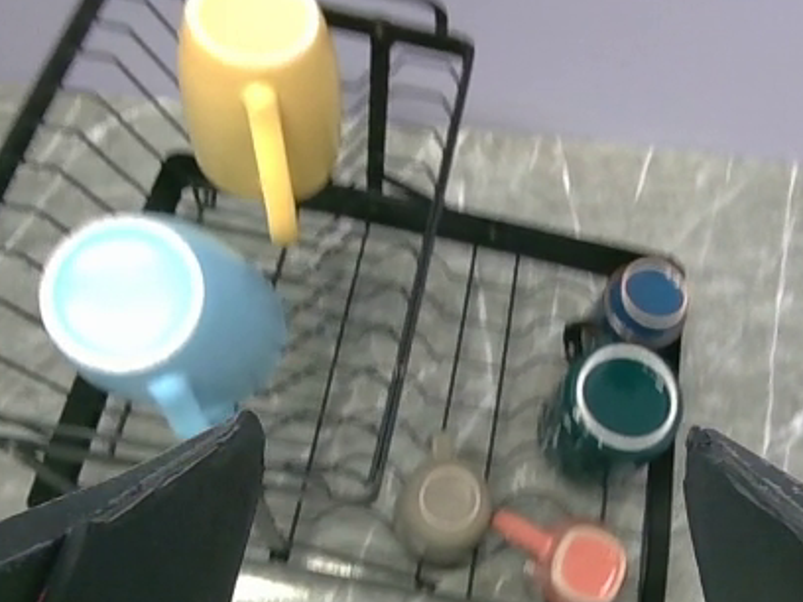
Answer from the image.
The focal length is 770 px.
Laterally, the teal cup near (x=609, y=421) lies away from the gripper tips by 7.2cm right.
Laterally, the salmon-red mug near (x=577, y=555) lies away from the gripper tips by 4.9cm right.
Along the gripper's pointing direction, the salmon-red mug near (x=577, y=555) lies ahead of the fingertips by 11.9cm.
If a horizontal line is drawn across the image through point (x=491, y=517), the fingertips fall above it.
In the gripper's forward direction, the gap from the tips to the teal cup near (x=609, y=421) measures 20.3cm.
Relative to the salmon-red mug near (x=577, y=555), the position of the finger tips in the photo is higher.
